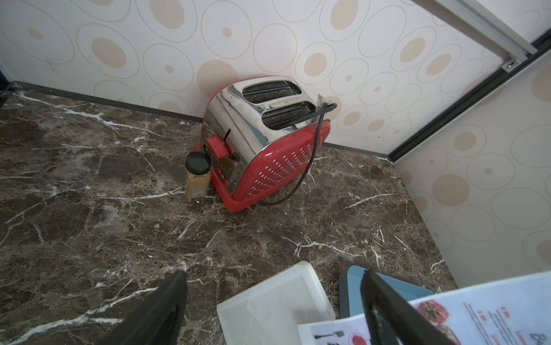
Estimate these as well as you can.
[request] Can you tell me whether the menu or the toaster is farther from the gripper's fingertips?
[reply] The toaster
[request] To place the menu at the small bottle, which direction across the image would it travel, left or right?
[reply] Left
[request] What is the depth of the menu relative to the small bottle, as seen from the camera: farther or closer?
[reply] Closer
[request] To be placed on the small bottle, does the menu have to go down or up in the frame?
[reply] Up
